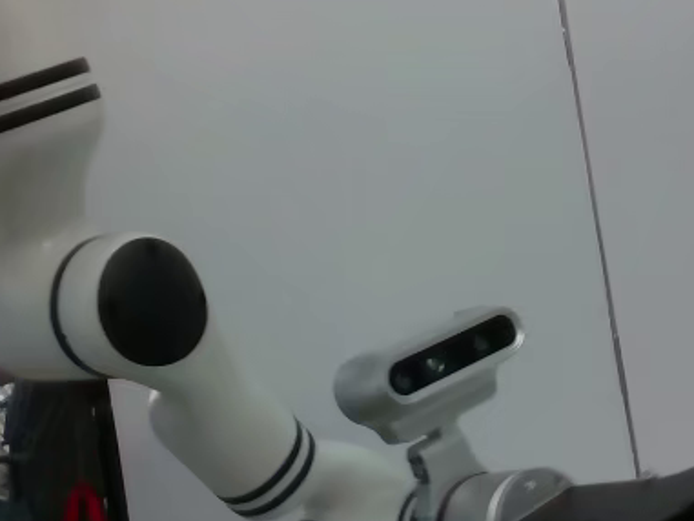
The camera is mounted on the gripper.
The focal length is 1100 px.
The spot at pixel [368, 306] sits 33 inches from the camera.
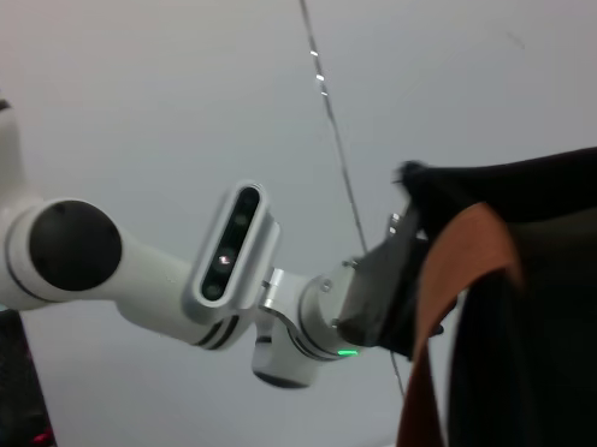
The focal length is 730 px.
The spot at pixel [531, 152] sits 33 inches from the camera.
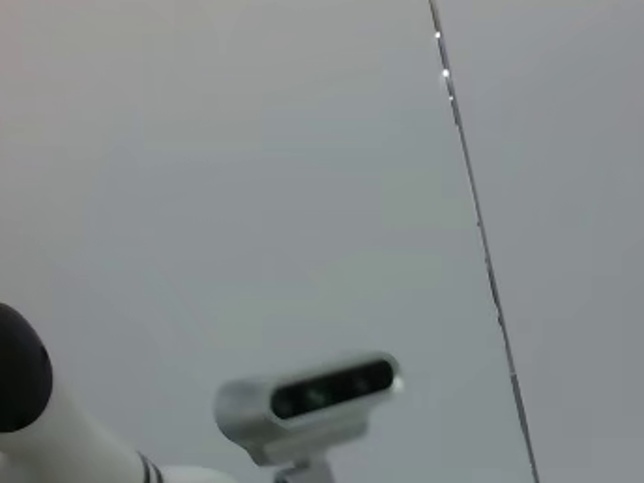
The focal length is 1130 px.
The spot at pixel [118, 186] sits 33 inches from the camera.
